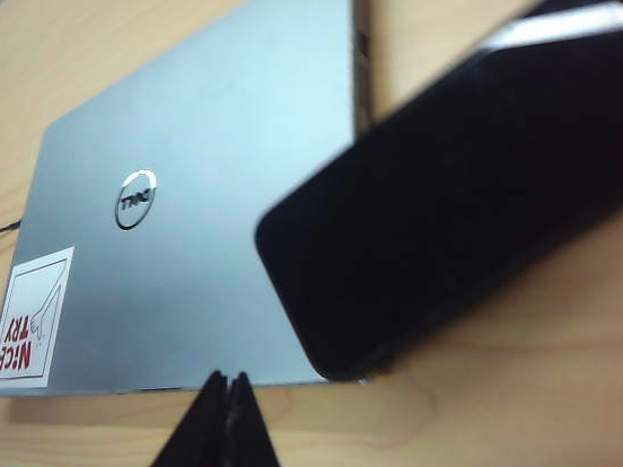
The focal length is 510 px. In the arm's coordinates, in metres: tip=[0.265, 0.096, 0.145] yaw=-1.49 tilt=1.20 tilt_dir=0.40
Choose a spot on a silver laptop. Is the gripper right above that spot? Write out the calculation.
Silver laptop: pixel (141, 291)
Going straight down, the gripper lands at: (468, 446)
Error right in the picture ≈ -0.163 m
Error up in the picture ≈ 0.081 m
Picture right, in the arm's axes = (cos(yaw), sin(yaw)) = (cos(-1.49), sin(-1.49)) = (0.081, -0.997)
Picture up, in the arm's axes = (-sin(yaw), cos(yaw)) = (0.997, 0.081)
Move = error right × picture right + error up × picture up = -0.163 × (0.081, -0.997) + 0.081 × (0.997, 0.081) = (0.068, 0.169) m
Target = tip + move = (0.265, 0.096) + (0.068, 0.169) = (0.333, 0.265) m
Length of the move = √(0.068² + 0.169²) = 0.182 m
Lined up (within 0.02 m)? 0.182 ≥ 0.02, so no
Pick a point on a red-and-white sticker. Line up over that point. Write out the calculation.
Red-and-white sticker: pixel (38, 281)
Going straight down, the gripper lands at: (468, 446)
Error right in the picture ≈ -0.286 m
Error up in the picture ≈ 0.114 m
Picture right, in the arm's axes = (cos(yaw), sin(yaw)) = (cos(-1.49), sin(-1.49)) = (0.081, -0.997)
Picture up, in the arm's axes = (-sin(yaw), cos(yaw)) = (0.997, 0.081)
Move = error right × picture right + error up × picture up = -0.286 × (0.081, -0.997) + 0.114 × (0.997, 0.081) = (0.090, 0.294) m
Target = tip + move = (0.265, 0.096) + (0.090, 0.294) = (0.355, 0.390) m
Length of the move = √(0.090² + 0.294²) = 0.307 m
Lined up before moving (within 0.02 m)? 0.307 ≥ 0.02, so no
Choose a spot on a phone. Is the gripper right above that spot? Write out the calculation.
Phone: pixel (510, 156)
Going straight down, the gripper lands at: (468, 446)
Error right in the picture ≈ 0.040 m
Error up in the picture ≈ 0.086 m
Picture right, in the arm's axes = (cos(yaw), sin(yaw)) = (cos(-1.49), sin(-1.49)) = (0.081, -0.997)
Picture up, in the arm's axes = (-sin(yaw), cos(yaw)) = (0.997, 0.081)
Move = error right × picture right + error up × picture up = 0.040 × (0.081, -0.997) + 0.086 × (0.997, 0.081) = (0.089, -0.033) m
Target = tip + move = (0.265, 0.096) + (0.089, -0.033) = (0.354, 0.063) m
Length of the move = √(0.089² + (-0.033)²) = 0.095 m
Lined up (within 0.02 m)? 0.095 ≥ 0.02, so no
